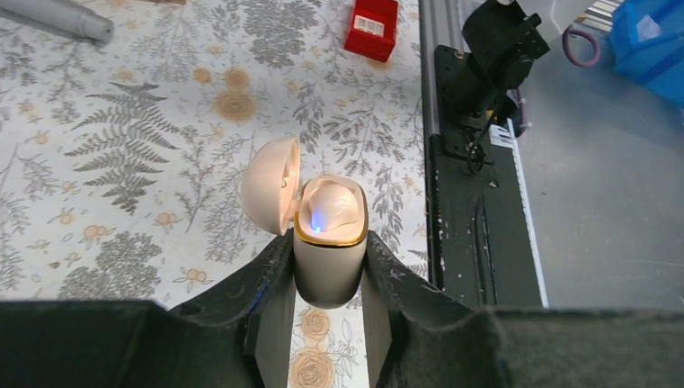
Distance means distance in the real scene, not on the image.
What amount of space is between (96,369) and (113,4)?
0.553 m

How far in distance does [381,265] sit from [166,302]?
28.2 centimetres

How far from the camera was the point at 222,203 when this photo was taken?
1.246 ft

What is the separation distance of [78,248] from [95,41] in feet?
0.802

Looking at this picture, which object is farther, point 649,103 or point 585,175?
point 649,103

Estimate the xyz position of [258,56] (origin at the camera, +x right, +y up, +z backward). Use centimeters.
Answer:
(-10.6, 17.3, -48.2)

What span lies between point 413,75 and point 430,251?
0.856 ft

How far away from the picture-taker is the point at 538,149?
21.56 inches

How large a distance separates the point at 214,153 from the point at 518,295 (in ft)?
1.184

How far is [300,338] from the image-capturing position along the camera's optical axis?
343 mm

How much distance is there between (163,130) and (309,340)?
0.848 feet

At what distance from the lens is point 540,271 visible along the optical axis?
1.479ft

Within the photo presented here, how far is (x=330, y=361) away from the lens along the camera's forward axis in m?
0.341

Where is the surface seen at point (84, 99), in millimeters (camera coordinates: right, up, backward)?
(-266, 97, -388)

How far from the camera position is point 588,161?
568mm

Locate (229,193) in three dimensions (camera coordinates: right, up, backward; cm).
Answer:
(-11.4, 0.1, -38.7)

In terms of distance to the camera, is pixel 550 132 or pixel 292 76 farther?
pixel 550 132

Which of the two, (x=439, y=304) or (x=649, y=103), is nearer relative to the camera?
(x=439, y=304)

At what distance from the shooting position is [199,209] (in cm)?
37.1

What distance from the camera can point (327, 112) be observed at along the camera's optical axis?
0.472 metres

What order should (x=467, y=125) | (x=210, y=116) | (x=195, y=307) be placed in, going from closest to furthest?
(x=195, y=307)
(x=210, y=116)
(x=467, y=125)

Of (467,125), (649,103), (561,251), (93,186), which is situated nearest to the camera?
(93,186)

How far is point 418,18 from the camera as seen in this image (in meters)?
0.615
